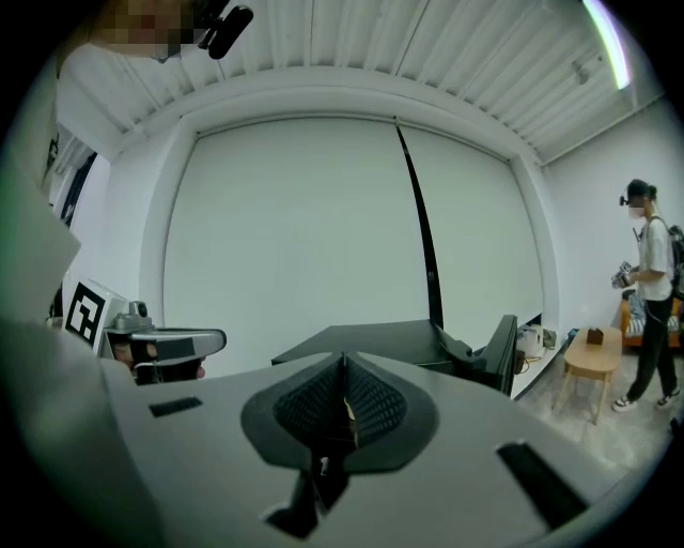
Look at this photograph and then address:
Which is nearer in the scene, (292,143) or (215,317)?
(215,317)

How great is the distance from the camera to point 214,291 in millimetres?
798

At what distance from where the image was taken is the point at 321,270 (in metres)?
0.899

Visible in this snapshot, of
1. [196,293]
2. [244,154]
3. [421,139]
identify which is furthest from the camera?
[421,139]

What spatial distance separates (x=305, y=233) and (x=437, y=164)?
125.1cm

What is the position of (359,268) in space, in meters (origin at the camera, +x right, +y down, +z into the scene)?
(0.087, -0.028, 0.932)

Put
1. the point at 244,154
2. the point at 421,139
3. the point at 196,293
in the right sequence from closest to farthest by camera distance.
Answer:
1. the point at 196,293
2. the point at 244,154
3. the point at 421,139

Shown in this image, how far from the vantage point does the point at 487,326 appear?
0.990m

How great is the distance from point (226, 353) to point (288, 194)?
1.036m

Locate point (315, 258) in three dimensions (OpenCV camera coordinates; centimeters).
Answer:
(-16.3, -8.2, 90.2)

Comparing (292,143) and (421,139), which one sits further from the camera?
(421,139)

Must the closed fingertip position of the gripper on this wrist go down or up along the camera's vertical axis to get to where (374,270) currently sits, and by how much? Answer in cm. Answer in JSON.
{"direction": "up", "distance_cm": 6.9}

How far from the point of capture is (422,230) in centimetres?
102.4

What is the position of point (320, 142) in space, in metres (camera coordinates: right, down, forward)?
(-0.182, -0.968, 1.005)

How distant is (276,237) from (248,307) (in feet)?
1.420

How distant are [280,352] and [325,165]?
3.974 feet

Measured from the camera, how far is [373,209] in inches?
38.93

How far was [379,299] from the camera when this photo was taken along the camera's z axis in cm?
92.9

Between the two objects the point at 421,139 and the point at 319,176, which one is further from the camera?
the point at 421,139

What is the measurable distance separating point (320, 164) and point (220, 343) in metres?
1.171

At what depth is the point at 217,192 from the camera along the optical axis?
2.836 feet

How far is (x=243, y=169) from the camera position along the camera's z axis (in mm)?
907

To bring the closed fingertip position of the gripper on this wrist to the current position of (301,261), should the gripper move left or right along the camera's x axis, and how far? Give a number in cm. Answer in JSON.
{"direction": "left", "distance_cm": 23.3}

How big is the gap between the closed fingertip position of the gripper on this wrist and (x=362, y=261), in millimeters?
848

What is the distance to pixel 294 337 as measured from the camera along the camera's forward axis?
2.728 ft

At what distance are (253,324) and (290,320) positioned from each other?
213 mm

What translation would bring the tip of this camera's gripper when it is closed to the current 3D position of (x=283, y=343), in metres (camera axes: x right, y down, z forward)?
(-0.328, 0.333, 0.712)
